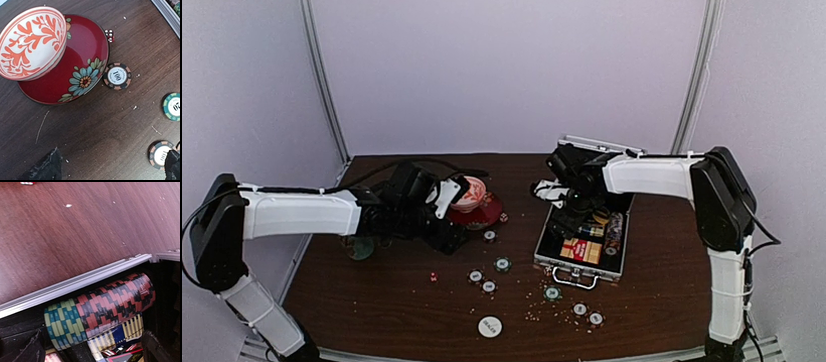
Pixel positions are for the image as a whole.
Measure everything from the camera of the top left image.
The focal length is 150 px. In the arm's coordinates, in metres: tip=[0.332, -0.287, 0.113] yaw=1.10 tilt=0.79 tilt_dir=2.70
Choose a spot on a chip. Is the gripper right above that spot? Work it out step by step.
Chip: at (117, 76)
Spot straight below the gripper: (114, 148)
Error right in the image ≈ 0.004 m
Error up in the image ≈ 0.100 m
Image right, in the arm's axes = (cos(yaw), sin(yaw)) = (cos(1.10), sin(1.10)) = (0.454, 0.891)
Image up, in the arm's axes = (-sin(yaw), cos(yaw)) = (-0.891, 0.454)
Move = error right × image right + error up × image up = 0.004 × (0.454, 0.891) + 0.100 × (-0.891, 0.454) = (-0.087, 0.049) m
Goal = tip + move = (0.332, -0.287) + (-0.087, 0.049) = (0.245, -0.238) m
Length of the move = √((-0.087)² + 0.049²) = 0.100 m
Lined up (within 0.02 m)? 0.100 ≥ 0.02, so no
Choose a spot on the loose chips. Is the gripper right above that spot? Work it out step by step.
Loose chips: at (175, 106)
Spot straight below the gripper: (114, 148)
Error right in the image ≈ 0.086 m
Error up in the image ≈ 0.054 m
Image right, in the arm's axes = (cos(yaw), sin(yaw)) = (cos(1.10), sin(1.10)) = (0.454, 0.891)
Image up, in the arm's axes = (-sin(yaw), cos(yaw)) = (-0.891, 0.454)
Move = error right × image right + error up × image up = 0.086 × (0.454, 0.891) + 0.054 × (-0.891, 0.454) = (-0.009, 0.101) m
Goal = tip + move = (0.332, -0.287) + (-0.009, 0.101) = (0.323, -0.186) m
Length of the move = √((-0.009)² + 0.101²) = 0.101 m
Lined up (within 0.02 m)? 0.101 ≥ 0.02, so no
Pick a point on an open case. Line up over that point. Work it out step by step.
Open case: at (174, 26)
Spot straight below the gripper: (114, 148)
Error right in the image ≈ 0.106 m
Error up in the image ≈ 0.189 m
Image right, in the arm's axes = (cos(yaw), sin(yaw)) = (cos(1.10), sin(1.10)) = (0.454, 0.891)
Image up, in the arm's axes = (-sin(yaw), cos(yaw)) = (-0.891, 0.454)
Move = error right × image right + error up × image up = 0.106 × (0.454, 0.891) + 0.189 × (-0.891, 0.454) = (-0.120, 0.180) m
Goal = tip + move = (0.332, -0.287) + (-0.120, 0.180) = (0.212, -0.107) m
Length of the move = √((-0.120)² + 0.180²) = 0.216 m
Lined up before moving (within 0.02 m)? 0.216 ≥ 0.02, so no
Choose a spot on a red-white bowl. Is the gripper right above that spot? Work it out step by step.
Red-white bowl: at (30, 43)
Spot straight below the gripper: (114, 148)
Error right in the image ≈ -0.137 m
Error up in the image ≈ 0.151 m
Image right, in the arm's axes = (cos(yaw), sin(yaw)) = (cos(1.10), sin(1.10)) = (0.454, 0.891)
Image up, in the arm's axes = (-sin(yaw), cos(yaw)) = (-0.891, 0.454)
Move = error right × image right + error up × image up = -0.137 × (0.454, 0.891) + 0.151 × (-0.891, 0.454) = (-0.197, -0.054) m
Goal = tip + move = (0.332, -0.287) + (-0.197, -0.054) = (0.135, -0.341) m
Length of the move = √((-0.197)² + (-0.054)²) = 0.204 m
Lined up (within 0.02 m)? 0.204 ≥ 0.02, so no
